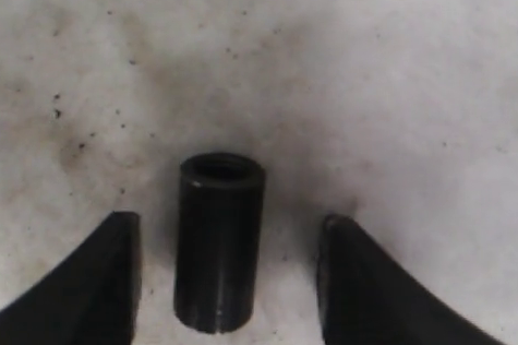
The physical width of the short black metal sleeve comes out to 1.7 cm.
From one end to the other, the short black metal sleeve is roughly 3.9 cm.
The white cloth-covered bench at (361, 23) and the short black metal sleeve at (219, 253) sit about 5.6 cm from each other.
